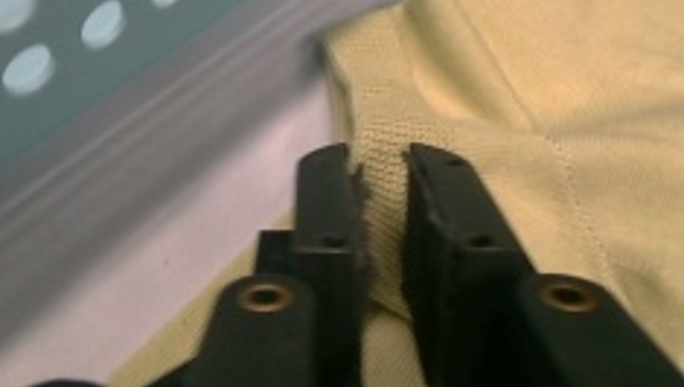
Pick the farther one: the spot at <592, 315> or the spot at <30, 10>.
spot at <30, 10>
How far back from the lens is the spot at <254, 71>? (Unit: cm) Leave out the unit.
13.4
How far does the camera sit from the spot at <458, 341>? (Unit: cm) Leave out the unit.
7.8
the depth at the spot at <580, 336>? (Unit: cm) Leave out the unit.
6.4
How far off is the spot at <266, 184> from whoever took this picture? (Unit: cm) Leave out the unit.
12.2
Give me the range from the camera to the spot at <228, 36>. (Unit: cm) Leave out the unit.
13.7
